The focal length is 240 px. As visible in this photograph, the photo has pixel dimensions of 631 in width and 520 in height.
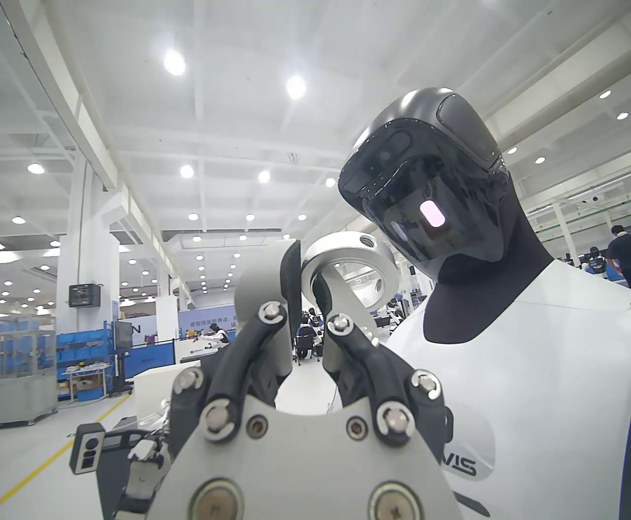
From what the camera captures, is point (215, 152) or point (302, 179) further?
point (302, 179)

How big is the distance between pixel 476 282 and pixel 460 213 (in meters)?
0.091

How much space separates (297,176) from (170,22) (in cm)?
325.8

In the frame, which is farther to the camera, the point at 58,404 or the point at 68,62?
the point at 58,404

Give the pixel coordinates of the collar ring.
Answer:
[340,243]

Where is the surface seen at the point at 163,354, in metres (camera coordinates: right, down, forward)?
(-3.679, 2.339, 5.868)

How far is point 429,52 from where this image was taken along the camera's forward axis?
290.2 cm

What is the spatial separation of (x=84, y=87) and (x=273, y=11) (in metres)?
2.912

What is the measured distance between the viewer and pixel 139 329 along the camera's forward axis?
20.488ft

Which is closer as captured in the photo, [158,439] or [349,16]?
[158,439]

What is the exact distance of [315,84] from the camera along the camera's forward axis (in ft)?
11.201

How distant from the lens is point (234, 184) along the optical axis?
17.965 feet

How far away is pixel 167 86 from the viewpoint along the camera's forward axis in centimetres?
326.5

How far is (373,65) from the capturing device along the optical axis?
315.0 centimetres

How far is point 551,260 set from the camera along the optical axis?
24.2cm

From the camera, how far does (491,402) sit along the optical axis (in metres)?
0.185

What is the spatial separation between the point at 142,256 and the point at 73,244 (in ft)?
6.386

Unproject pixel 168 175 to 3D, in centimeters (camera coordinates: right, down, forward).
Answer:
(-298.8, -188.3, 494.6)
